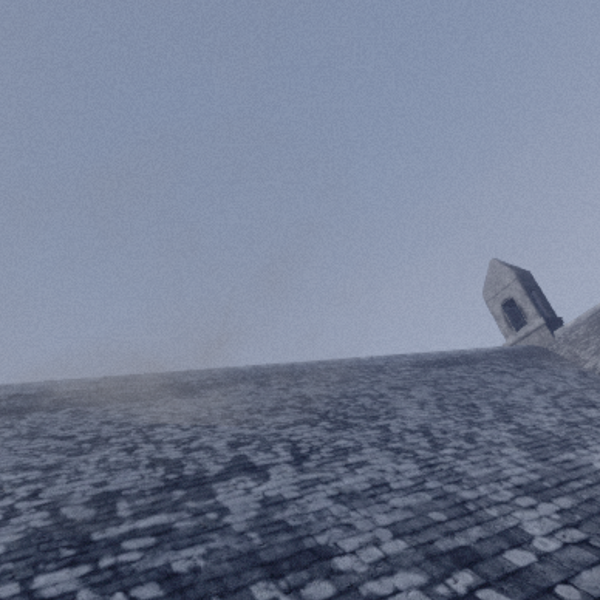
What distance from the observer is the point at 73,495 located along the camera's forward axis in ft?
18.9

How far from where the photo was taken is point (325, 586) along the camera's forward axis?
4.37m

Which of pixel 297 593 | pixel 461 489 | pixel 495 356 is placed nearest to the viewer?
pixel 297 593

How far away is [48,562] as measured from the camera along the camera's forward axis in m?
4.42

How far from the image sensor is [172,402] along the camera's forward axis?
9.82 m

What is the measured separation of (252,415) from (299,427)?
3.51 feet

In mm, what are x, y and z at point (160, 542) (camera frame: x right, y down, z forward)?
(-1496, 2600, 4865)

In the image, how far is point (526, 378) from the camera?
44.7 feet

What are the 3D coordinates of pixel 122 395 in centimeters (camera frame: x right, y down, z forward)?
(-378, 209, 1017)

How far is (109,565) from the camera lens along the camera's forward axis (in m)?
4.42

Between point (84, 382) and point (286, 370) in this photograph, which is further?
point (286, 370)

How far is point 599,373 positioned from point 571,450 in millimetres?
7510

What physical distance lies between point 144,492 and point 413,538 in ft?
11.0

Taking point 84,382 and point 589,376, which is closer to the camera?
point 84,382

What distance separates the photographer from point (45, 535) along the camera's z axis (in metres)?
4.86

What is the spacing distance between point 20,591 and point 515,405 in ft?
33.0

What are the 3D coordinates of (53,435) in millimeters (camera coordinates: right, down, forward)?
(-4075, 2274, 7730)

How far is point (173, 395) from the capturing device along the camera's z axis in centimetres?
1038

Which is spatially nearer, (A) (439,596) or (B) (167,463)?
(A) (439,596)

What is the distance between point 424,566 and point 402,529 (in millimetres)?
675

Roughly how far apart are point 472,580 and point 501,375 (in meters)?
9.94

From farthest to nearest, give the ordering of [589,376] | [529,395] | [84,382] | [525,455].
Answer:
[589,376], [529,395], [84,382], [525,455]

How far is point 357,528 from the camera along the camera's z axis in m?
5.44
